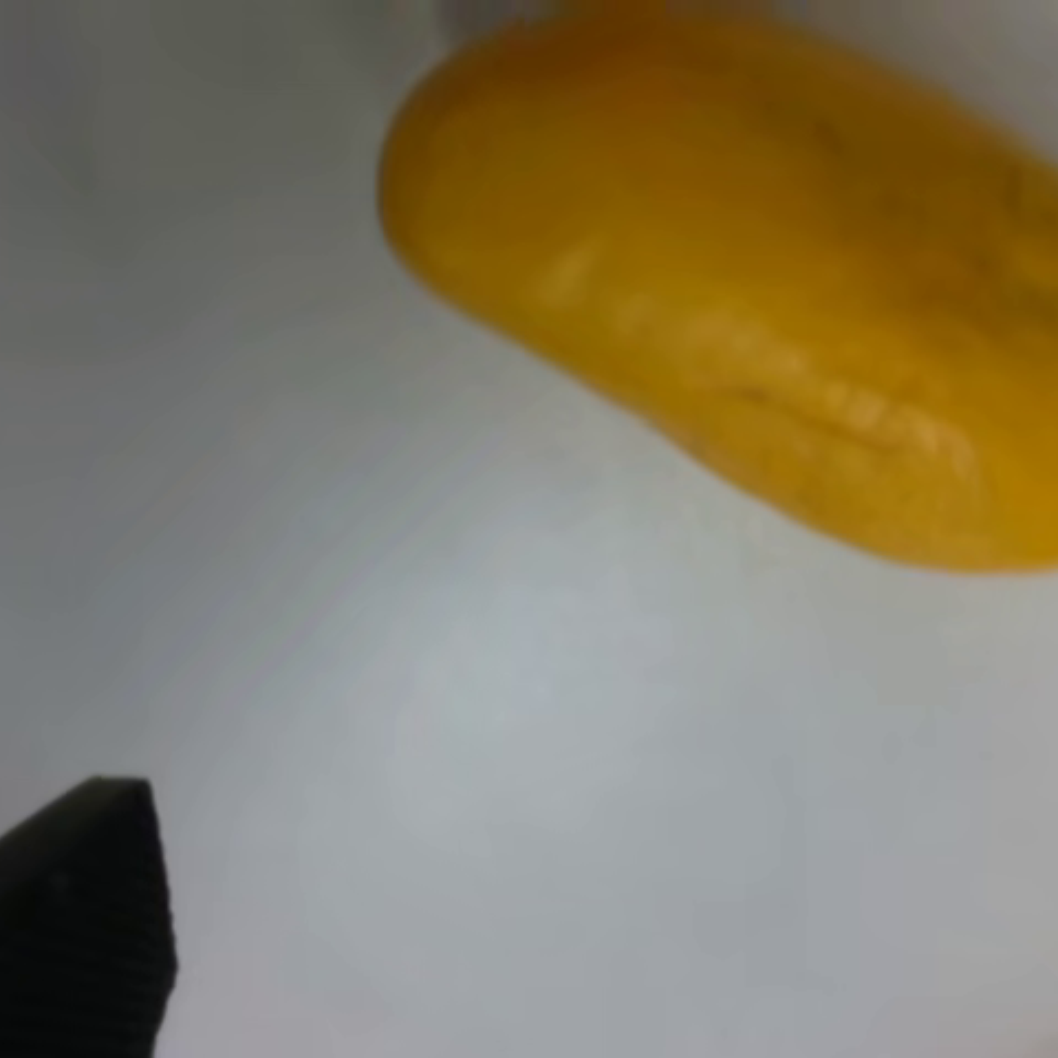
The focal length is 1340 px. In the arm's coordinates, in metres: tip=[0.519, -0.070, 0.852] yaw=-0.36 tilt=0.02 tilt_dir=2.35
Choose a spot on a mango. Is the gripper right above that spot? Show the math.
Mango: pixel (799, 311)
Spot straight below the gripper: (678, 460)
Error right in the image ≈ 0.014 m
Error up in the image ≈ 0.035 m
Image right, in the arm's axes = (cos(yaw), sin(yaw)) = (cos(-0.36), sin(-0.36)) = (0.936, -0.352)
Image up, in the arm's axes = (-sin(yaw), cos(yaw)) = (0.352, 0.936)
Move = error right * image right + error up * image up = 0.014 * (0.936, -0.352) + 0.035 * (0.352, 0.936) = (0.025, 0.028) m
Goal = tip + move = (0.519, -0.070) + (0.025, 0.028) = (0.544, -0.042) m
Distance to move = sqrt(0.025^2 + 0.028^2) = 0.038 m
Lined up (within 0.02 m)? 0.038 >= 0.02, so no
